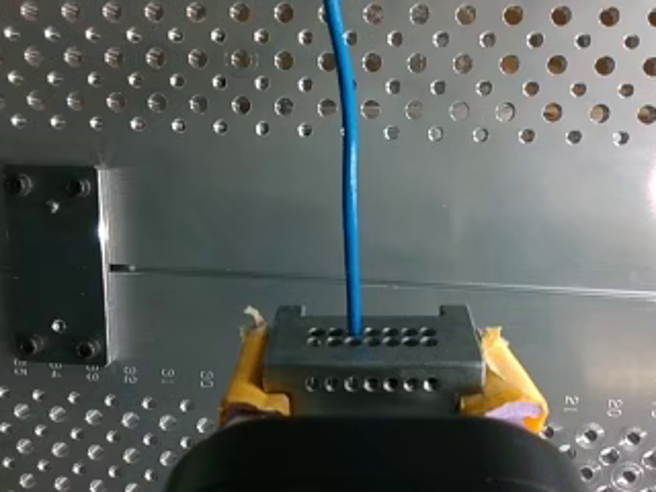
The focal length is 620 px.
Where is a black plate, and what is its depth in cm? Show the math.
Location: (52, 263)
Edge pixels: (54, 167), (54, 361)
Size in the image = 361 − 167 = 194 px
Actual size ≈ 9.8 cm
Depth = focal length × actual size / size in the image = 620 × 9.8 / 194 = 31.3 cm
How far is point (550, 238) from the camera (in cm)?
28.2
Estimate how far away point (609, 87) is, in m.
0.267
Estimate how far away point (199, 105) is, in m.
0.290
